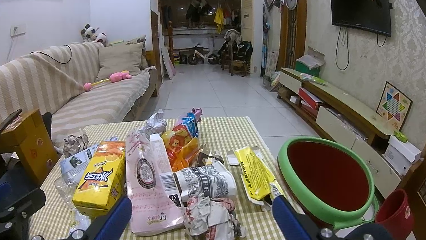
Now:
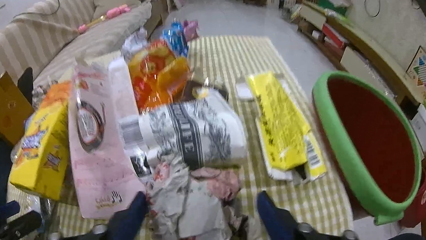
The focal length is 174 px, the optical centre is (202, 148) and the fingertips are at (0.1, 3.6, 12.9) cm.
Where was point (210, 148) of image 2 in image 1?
[217, 189]
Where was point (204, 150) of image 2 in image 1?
[214, 191]
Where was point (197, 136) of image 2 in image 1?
[211, 183]
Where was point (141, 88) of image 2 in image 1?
[170, 155]
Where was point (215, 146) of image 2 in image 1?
[220, 188]
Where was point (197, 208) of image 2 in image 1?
[216, 212]
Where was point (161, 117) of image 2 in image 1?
[189, 173]
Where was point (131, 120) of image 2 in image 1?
[168, 174]
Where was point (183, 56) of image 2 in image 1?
[196, 136]
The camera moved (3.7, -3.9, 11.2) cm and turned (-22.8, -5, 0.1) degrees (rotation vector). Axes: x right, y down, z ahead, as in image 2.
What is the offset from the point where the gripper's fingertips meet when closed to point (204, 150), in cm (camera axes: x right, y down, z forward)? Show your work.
Match in image 1: (214, 191)
Lens distortion: small
Corrected for the turn = (214, 191) rotated by (22.8, 5, -0.1) degrees = (229, 121)
Shift in y = 121 - 150 = -29 px
Pixels from centre = 121 - 148 = -27 px
Depth = (focal length * move down - pixels from centre * move ahead) / shift = (174 * (-3.9) - (-27) * 11.2) / (-29) = (-678.6 - (-302.4)) / (-29) = -376.2 / (-29) = 13.0 cm
Right of the camera = (x - centre x) * depth / focal length = (204 - 202) * 13.0 / 174 = 0.1 cm
Down from the camera = (y - centre y) * depth / focal length = (150 - 148) * 13.0 / 174 = 0.1 cm
Offset = (right, down, depth) - fingertips = (0.1, 0.1, 13.0) - (0.1, 3.6, 12.9) = (0.0, -3.5, 0.1) cm
Would the fingertips close on that exact spot? no
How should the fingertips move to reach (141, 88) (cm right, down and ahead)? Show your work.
Match in image 1: (170, 155)
Lens distortion: too large to triangulate
Estimated depth ≈ 17.3 cm
Right of the camera ≈ -6.6 cm
Down from the camera ≈ -6.5 cm
Offset = (right, down, depth) - fingertips = (-6.6, -6.5, 17.3) - (0.1, 3.6, 12.9) = (-6.7, -10.1, 4.4) cm
Would the fingertips close on that exact spot? no
